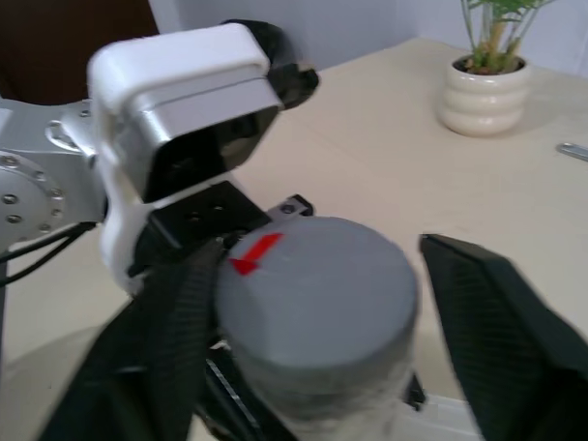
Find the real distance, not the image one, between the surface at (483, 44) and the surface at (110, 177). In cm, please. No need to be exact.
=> 45 centimetres
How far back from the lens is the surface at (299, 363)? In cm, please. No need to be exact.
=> 7 centimetres
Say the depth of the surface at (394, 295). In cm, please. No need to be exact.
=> 8 centimetres
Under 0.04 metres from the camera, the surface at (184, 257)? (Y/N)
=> N
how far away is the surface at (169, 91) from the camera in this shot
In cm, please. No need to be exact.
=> 10 centimetres
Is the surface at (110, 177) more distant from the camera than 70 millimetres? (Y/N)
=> Y
